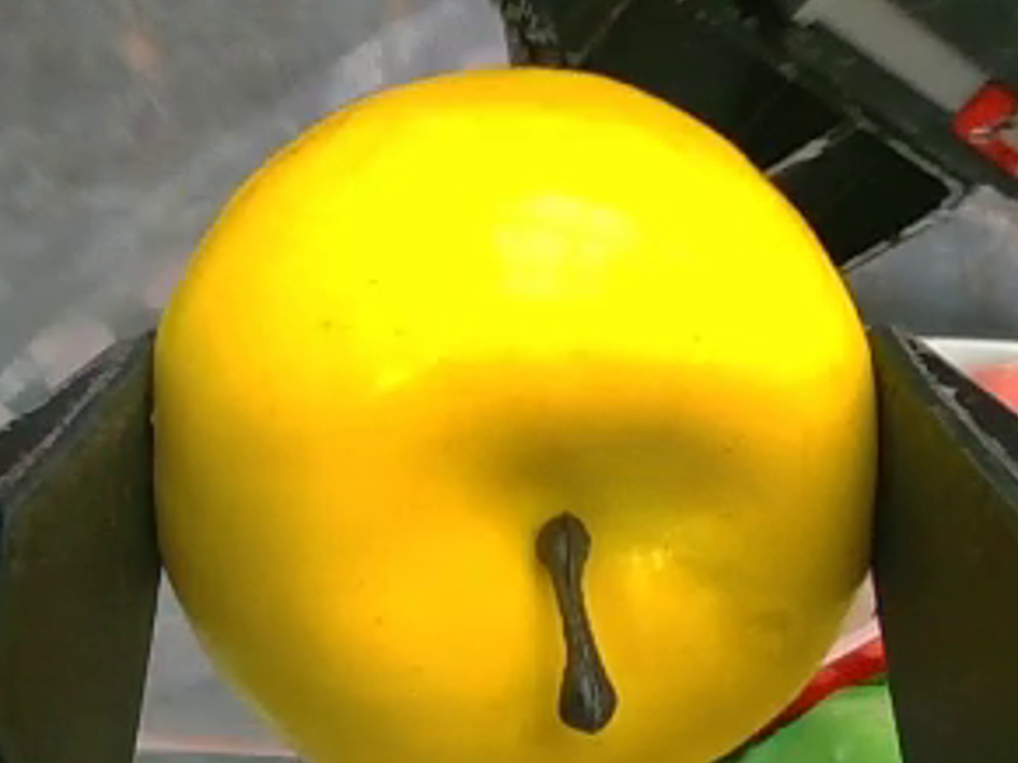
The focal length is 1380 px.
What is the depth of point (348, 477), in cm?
11.8
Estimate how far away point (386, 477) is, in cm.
11.8
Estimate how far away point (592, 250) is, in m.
0.121
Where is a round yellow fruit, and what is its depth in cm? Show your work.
Location: (515, 432)
Endpoints: (155, 444), (872, 444)
Apparent size = 872 − 155 = 717 px
Real size ≈ 6.8 cm
Distance from the camera = focal length × real size ÷ apparent size = 1380 × 6.8 ÷ 717 = 13.1 cm
